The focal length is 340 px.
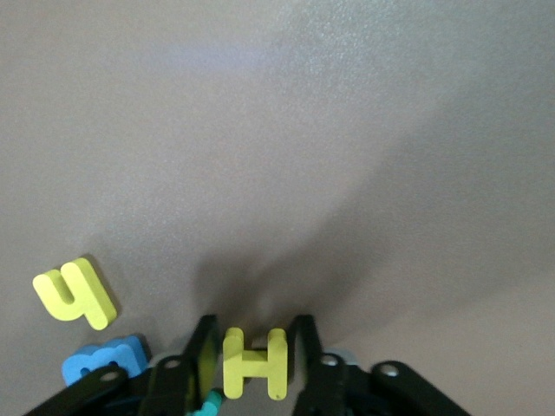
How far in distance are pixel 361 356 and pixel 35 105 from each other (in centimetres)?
18.3

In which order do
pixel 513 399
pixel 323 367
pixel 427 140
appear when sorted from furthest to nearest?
pixel 513 399 > pixel 427 140 > pixel 323 367

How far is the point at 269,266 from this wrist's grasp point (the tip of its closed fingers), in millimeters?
37

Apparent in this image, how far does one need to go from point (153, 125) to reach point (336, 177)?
0.080 meters

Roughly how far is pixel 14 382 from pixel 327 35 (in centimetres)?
21.8

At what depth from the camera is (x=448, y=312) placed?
153mm

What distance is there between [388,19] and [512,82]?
0.186 feet

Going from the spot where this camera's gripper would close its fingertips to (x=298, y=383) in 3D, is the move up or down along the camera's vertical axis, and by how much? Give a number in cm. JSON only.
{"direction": "down", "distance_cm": 2.4}

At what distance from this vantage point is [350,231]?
0.483 feet

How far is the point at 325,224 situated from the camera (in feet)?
0.482

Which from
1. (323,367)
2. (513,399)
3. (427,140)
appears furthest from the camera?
(513,399)

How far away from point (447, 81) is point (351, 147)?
46 millimetres

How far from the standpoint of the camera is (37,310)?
0.157 metres

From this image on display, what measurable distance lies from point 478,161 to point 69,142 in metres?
0.174

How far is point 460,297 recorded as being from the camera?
15.1 cm

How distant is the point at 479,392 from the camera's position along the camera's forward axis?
0.523ft

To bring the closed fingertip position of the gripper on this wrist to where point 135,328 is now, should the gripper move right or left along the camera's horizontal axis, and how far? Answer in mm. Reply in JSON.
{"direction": "left", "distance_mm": 57}

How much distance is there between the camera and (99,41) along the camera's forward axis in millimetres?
136

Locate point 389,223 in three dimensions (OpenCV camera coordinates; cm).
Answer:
(4.8, 0.6, 14.6)

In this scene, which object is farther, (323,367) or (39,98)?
(39,98)

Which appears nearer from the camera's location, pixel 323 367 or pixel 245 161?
pixel 323 367

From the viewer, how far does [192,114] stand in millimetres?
140

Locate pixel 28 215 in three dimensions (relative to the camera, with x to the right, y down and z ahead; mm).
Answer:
(-113, 3, 149)

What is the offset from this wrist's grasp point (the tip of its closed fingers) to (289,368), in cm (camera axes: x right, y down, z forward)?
(1.5, 1.6, -0.5)

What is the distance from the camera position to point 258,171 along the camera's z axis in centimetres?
14.3

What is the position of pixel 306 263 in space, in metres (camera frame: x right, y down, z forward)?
(0.012, 0.024, 0.150)

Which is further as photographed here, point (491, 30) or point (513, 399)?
point (513, 399)
